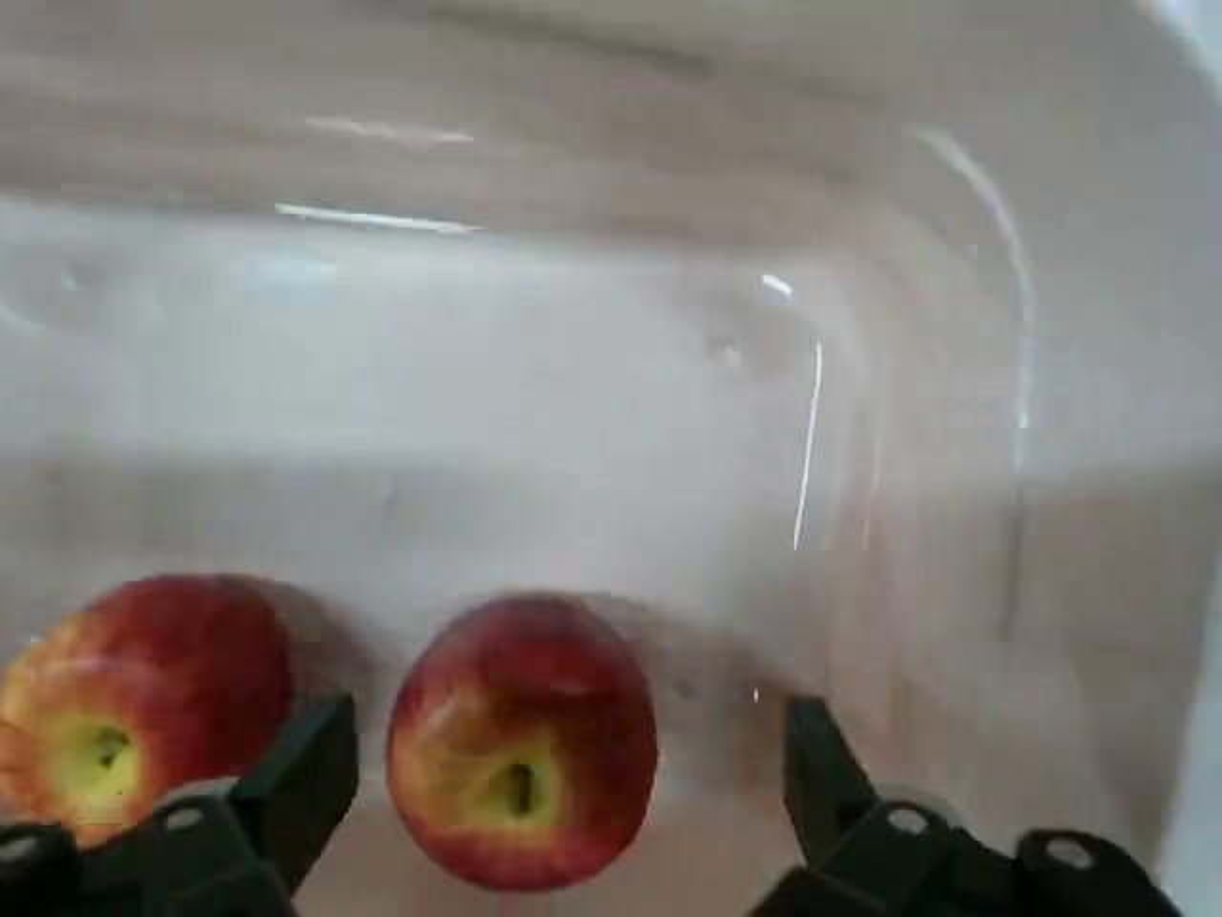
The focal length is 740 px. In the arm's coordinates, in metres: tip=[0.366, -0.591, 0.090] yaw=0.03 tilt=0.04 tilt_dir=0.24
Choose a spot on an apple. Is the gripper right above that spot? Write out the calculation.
Apple: pixel (524, 730)
Going straight down, the gripper lands at: (579, 646)
Gap right in the picture ~ -0.014 m
Gap up in the picture ~ -0.017 m
Picture right, in the arm's axes = (cos(yaw), sin(yaw)) = (cos(0.03), sin(0.03)) = (1.000, 0.030)
Picture up, in the arm's axes = (-sin(yaw), cos(yaw)) = (-0.030, 1.000)
Move = gap right * picture right + gap up * picture up = -0.014 * (1.000, 0.030) + (-0.017) * (-0.030, 1.000) = (-0.013, -0.017) m
New position = tip + move = (0.366, -0.591) + (-0.013, -0.017) = (0.353, -0.608) m
Length of the move = sqrt((-0.013)**2 + (-0.017)**2) = 0.021 m
Lined up (within 0.02 m)? 0.021 >= 0.02, so no
